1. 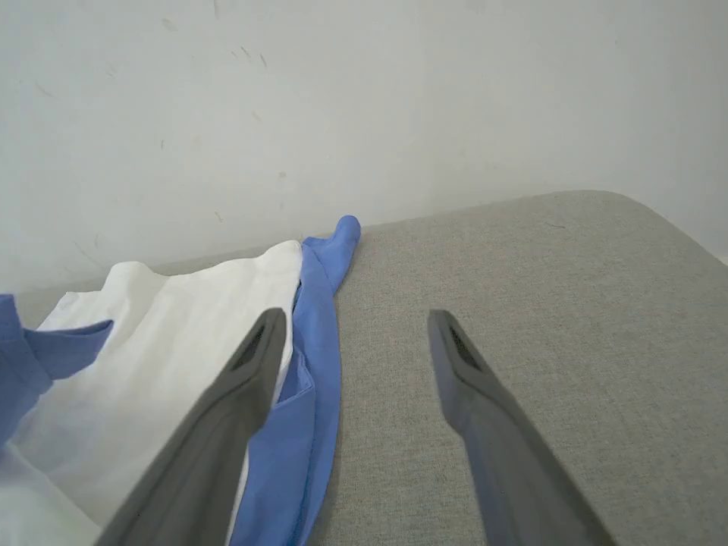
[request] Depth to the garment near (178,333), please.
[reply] 358 mm.
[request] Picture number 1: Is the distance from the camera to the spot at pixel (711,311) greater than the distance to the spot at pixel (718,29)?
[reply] No.
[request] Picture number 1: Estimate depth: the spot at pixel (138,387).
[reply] 310 mm.
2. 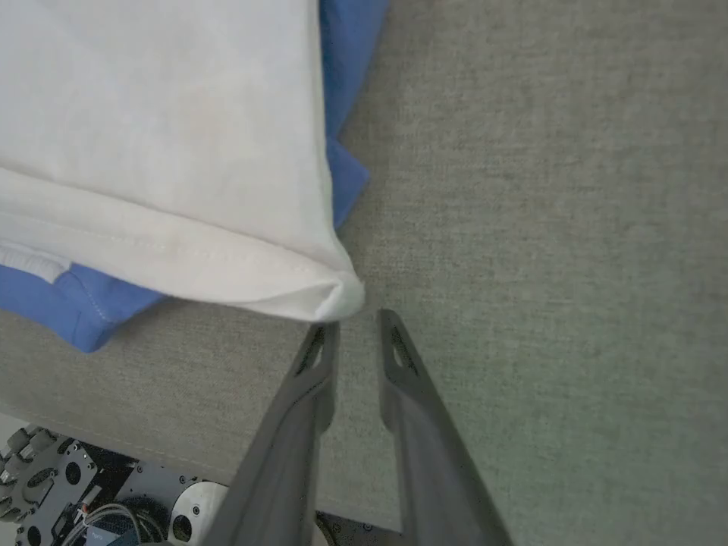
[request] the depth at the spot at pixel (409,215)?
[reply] 106 mm.
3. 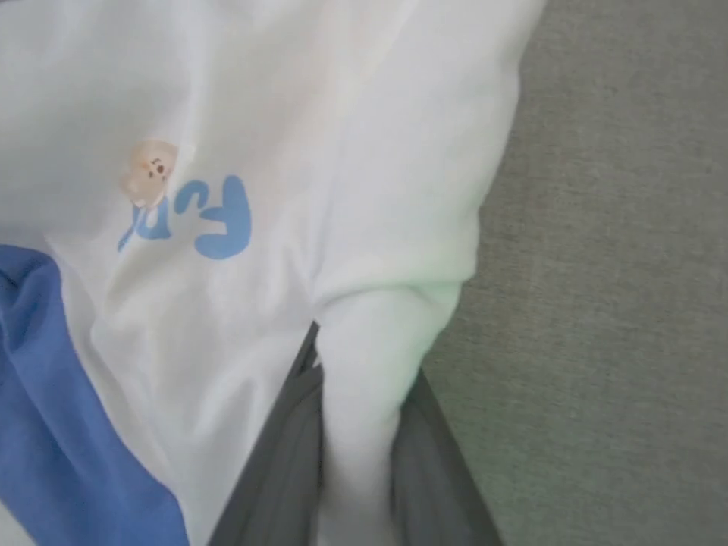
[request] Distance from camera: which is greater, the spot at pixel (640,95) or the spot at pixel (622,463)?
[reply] The spot at pixel (640,95).
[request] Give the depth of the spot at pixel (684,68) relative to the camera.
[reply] 157 mm.
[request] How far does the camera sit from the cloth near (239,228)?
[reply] 123 mm.
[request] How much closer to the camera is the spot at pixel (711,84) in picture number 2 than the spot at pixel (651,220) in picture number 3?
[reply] 58 mm.
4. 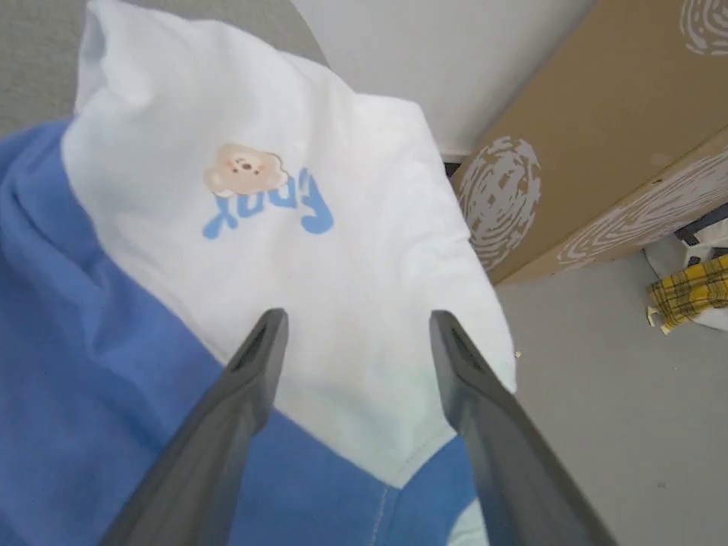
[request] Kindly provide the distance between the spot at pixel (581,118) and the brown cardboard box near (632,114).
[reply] 76 mm.
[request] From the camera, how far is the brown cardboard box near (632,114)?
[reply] 503 mm.
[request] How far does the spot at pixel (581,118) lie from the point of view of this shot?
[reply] 568 mm.
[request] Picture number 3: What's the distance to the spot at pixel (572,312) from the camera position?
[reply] 133 mm.
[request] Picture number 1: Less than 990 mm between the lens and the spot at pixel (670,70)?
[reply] Yes.
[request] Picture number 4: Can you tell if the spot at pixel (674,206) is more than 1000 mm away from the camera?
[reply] No.
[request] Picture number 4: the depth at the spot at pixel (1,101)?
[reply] 142 mm.
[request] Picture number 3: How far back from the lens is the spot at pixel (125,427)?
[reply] 118 mm.
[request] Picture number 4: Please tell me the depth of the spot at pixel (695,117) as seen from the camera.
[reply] 440 mm.
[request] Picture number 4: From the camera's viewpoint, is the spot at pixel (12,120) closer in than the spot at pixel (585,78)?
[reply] Yes.
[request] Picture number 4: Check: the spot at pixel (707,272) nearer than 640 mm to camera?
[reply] No.
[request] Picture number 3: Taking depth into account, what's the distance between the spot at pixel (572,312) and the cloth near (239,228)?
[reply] 119 mm.
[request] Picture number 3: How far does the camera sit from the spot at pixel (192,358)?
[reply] 116 mm.
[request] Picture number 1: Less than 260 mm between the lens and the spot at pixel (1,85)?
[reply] No.
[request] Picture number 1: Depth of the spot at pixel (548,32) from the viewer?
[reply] 467 mm.
